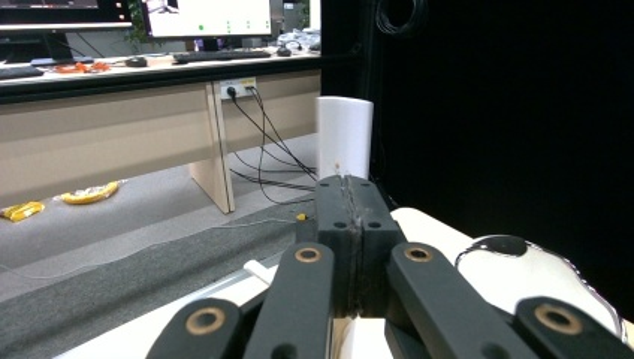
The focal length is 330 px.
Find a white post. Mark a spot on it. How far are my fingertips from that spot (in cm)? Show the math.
Where the fingertips would meet: pixel (344, 201), depth ≈ 11.4 cm
White post: pixel (344, 138), depth ≈ 12.3 cm
Forward = object depth - fingertip depth = 12.3 - 11.4 = 0.9 cm
Right of the fingertips ≈ 0.1 cm
Down from the fingertips ≈ -2.3 cm
Distance = √(forward² + right² + down²) = √(0.9² + 0.1² + (-2.3)²) = 2.5 cm
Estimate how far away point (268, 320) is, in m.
0.053
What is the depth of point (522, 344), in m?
0.047
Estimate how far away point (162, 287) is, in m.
1.245
